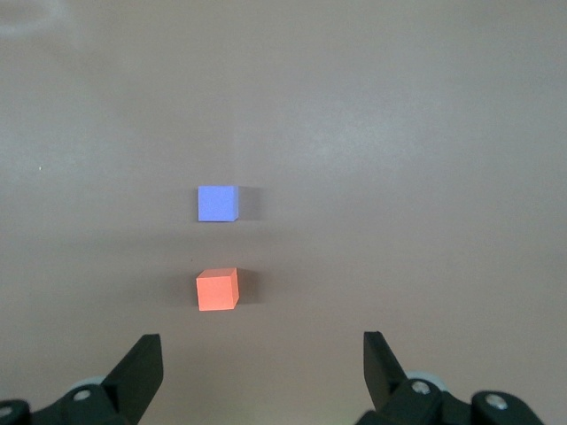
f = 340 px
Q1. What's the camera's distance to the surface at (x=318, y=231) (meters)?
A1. 0.648 meters

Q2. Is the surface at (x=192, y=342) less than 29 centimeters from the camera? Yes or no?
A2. No

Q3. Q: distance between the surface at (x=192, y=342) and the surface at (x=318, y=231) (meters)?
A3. 0.334 meters

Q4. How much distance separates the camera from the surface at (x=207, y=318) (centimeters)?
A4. 67.4 centimeters

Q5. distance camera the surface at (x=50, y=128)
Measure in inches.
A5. 25.3 inches

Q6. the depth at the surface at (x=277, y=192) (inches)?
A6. 25.3 inches

